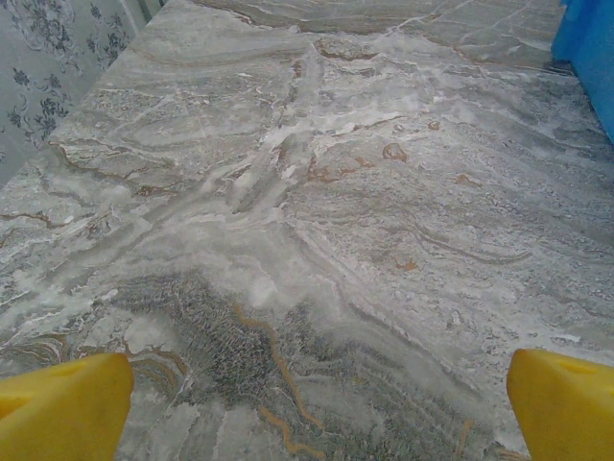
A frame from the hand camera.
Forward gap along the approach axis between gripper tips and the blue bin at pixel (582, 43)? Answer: Something like 19 cm.
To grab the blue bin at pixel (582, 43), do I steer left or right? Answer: Right, that's it.
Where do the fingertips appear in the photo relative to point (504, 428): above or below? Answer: The fingertips appear above point (504, 428) in the photo.
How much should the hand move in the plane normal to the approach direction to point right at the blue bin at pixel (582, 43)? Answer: Go 17 cm to the right and 8 cm up.
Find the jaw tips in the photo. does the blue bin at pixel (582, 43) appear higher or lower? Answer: In the photo, the blue bin at pixel (582, 43) appears higher than the jaw tips.
